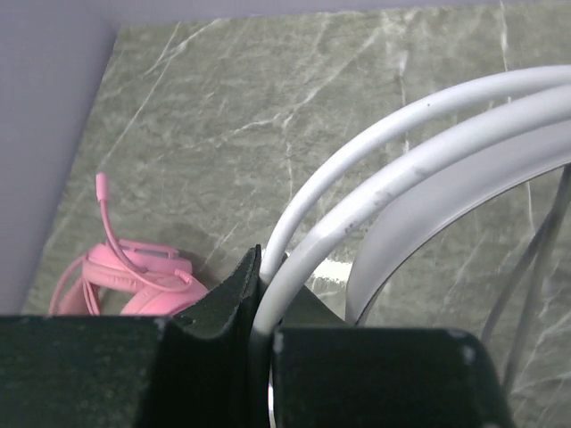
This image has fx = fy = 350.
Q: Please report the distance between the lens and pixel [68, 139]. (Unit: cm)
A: 52.0 cm
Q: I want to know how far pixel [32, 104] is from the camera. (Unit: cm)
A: 46.7 cm
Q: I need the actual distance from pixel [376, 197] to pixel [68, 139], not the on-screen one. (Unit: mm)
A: 577 mm
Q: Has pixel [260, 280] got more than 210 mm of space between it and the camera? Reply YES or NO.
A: NO
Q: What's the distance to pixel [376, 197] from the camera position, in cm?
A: 7.0 cm
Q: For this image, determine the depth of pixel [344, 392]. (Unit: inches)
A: 1.2 in
